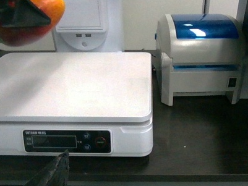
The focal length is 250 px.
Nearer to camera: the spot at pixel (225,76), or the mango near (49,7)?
The mango near (49,7).
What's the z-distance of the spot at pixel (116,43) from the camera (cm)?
68.5 cm.
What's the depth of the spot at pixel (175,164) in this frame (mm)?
391 mm.
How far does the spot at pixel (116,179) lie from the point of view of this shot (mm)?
382 mm.
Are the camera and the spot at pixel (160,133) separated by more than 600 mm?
No.
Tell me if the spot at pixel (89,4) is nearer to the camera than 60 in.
Yes.
